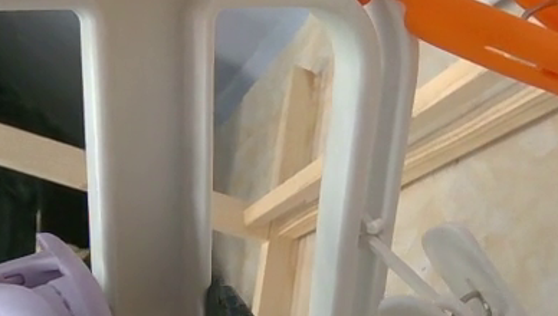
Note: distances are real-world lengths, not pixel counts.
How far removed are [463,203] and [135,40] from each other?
0.741 ft

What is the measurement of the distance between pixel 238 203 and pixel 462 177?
0.174m

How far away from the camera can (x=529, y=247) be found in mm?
261

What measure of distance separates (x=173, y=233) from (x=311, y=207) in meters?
0.281

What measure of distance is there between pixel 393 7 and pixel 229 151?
555 mm

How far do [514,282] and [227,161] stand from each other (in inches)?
17.55

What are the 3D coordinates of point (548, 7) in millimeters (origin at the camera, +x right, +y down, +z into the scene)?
(60, -34, 155)

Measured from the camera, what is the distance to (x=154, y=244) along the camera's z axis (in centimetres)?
12.5

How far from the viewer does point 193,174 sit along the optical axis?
0.126m

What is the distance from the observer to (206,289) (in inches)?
5.24

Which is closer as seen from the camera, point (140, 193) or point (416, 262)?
point (140, 193)

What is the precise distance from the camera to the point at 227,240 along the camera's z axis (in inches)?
23.30

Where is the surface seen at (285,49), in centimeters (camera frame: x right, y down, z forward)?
(0.3, -10.4, 62.2)

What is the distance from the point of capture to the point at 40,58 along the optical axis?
2.184 feet

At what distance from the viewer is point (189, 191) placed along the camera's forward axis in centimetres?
12.7

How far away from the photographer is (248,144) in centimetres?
63.2

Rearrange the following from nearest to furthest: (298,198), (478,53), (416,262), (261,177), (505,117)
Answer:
(478,53) < (505,117) < (416,262) < (298,198) < (261,177)

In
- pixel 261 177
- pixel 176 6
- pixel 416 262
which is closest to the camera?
pixel 176 6

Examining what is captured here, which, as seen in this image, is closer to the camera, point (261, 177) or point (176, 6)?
point (176, 6)

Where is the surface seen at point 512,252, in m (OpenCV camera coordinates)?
(0.094, 0.039, 0.268)

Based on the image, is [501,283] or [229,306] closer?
[229,306]

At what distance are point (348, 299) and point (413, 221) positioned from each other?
188 mm

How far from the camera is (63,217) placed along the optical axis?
1.820ft
